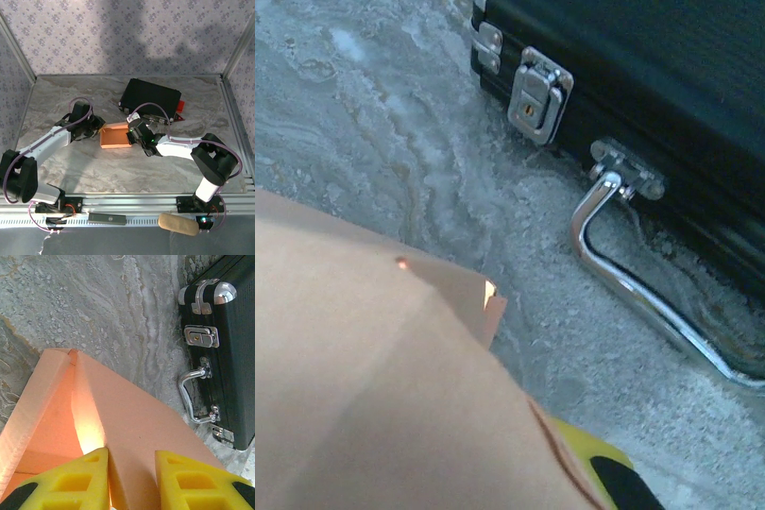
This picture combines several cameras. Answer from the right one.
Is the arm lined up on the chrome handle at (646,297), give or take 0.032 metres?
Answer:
nope
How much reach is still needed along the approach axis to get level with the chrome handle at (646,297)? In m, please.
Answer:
about 0.074 metres
